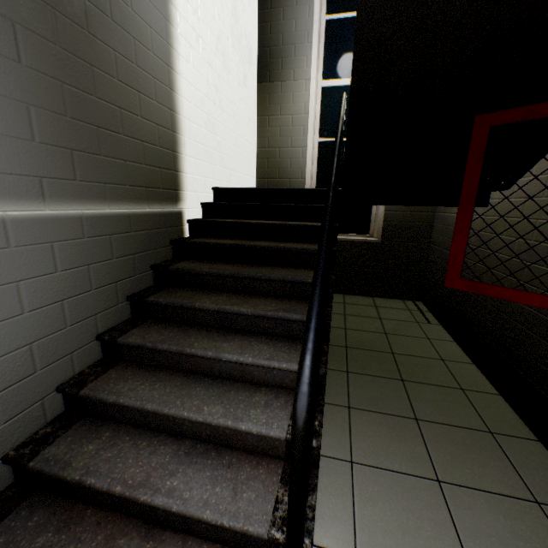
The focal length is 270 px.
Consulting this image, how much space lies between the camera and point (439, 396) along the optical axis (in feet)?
7.75

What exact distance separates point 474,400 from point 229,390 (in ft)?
7.03

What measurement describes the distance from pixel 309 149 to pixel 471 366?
3.79 metres

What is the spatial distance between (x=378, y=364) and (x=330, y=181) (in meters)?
2.13

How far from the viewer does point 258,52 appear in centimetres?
444

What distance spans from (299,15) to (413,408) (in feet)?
17.9

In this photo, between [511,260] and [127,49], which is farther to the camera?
[511,260]

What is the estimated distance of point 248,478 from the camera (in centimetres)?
126

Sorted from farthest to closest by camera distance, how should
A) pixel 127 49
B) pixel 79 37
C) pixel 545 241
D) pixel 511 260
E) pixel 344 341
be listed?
1. pixel 344 341
2. pixel 511 260
3. pixel 545 241
4. pixel 127 49
5. pixel 79 37

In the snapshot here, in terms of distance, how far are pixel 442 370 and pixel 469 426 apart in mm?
763

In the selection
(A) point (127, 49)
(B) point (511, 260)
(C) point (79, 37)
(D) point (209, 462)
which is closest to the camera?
(D) point (209, 462)

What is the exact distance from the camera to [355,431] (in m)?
1.97

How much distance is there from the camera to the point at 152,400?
4.87ft

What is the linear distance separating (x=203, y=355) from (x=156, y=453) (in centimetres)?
52

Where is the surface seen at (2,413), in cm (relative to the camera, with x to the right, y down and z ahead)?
(-131, 67, 132)

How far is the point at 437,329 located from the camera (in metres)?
3.69

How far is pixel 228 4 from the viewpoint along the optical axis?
10.8 feet

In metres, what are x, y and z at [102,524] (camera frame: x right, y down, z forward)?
(-0.76, 1.11, 1.22)

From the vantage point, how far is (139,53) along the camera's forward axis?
1.98 meters

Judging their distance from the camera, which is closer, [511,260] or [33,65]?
[33,65]

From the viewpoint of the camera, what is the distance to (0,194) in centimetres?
124

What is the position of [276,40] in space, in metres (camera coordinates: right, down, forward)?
(0.05, -3.70, 4.34)
